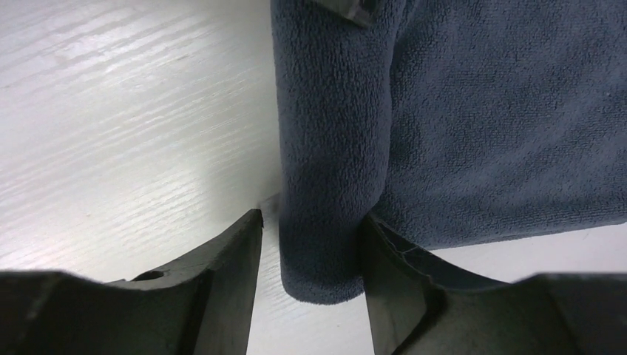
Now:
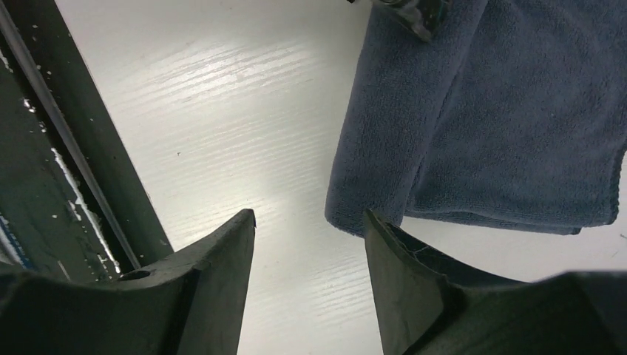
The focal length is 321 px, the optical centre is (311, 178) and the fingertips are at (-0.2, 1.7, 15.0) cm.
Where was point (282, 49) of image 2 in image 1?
[126, 8]
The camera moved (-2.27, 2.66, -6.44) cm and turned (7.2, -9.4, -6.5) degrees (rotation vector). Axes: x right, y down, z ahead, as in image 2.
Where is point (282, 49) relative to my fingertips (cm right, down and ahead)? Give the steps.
In image 1: (126, 8)
Lens distortion: small
Without the rotation = (126, 8) rotated by (-7.2, 9.4, 6.5) degrees = (214, 52)
Disparity in x = 214 − 282 = -68 px
Pixels from centre = 214 − 311 = -97 px
Depth = (focal length × move right − pixels from centre × move ahead) ÷ disparity = (321 × (-2.27) − (-97) × (-6.44)) ÷ (-68) = (-728.67 − 624.68) ÷ (-68) = -1353.35 ÷ (-68) = 19.9 cm
Right of the camera = (x − centre x) × depth ÷ focal length = (282 − 311) × 19.9 ÷ 321 = -1.8 cm
Down from the camera = (y − centre y) × depth ÷ focal length = (49 − 178) × 19.9 ÷ 321 = -8.0 cm
From the fingertips = (right, down, depth) − fingertips = (-1.8, -8.0, 19.9) − (-0.2, 1.7, 15.0) = (-1.6, -9.7, 4.9) cm
Between the fingers? no
